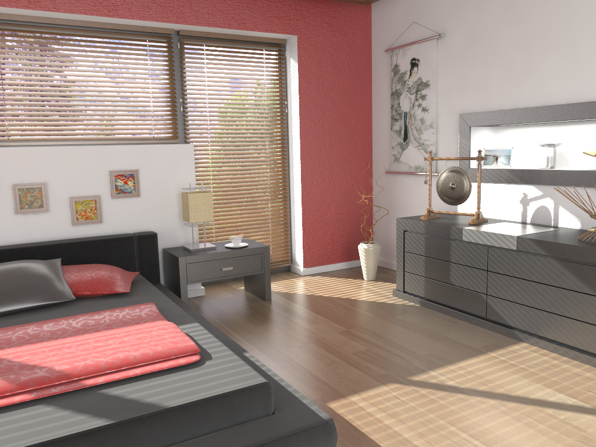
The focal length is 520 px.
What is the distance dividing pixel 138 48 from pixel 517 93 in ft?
9.26

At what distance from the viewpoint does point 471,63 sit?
3.83 meters

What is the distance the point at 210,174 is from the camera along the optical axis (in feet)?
14.5

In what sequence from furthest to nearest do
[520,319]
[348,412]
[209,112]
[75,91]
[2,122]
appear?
1. [209,112]
2. [75,91]
3. [2,122]
4. [520,319]
5. [348,412]

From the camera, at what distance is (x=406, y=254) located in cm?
381

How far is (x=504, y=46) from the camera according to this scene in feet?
11.7

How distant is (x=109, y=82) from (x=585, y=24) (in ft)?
10.6

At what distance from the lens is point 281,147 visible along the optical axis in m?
4.66

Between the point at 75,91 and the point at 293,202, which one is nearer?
the point at 75,91

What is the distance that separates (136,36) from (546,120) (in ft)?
9.91

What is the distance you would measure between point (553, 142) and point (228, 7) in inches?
104

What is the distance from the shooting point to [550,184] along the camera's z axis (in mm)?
3347

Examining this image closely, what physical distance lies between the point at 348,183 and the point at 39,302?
290 centimetres

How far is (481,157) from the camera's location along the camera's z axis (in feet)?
11.4

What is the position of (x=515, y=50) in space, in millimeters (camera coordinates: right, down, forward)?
(1476, -1173, 3495)

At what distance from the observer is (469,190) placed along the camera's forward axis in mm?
3564

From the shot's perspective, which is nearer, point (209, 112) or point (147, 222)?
point (147, 222)

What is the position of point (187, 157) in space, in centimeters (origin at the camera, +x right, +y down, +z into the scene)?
(-85, -51, 396)

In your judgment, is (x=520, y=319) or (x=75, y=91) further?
(x=75, y=91)

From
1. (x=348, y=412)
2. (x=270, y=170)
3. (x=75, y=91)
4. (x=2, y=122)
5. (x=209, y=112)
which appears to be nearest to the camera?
(x=348, y=412)

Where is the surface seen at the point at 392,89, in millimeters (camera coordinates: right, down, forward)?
(841, -1187, 4587)

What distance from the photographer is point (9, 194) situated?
11.1 feet

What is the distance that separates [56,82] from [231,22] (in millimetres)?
1409
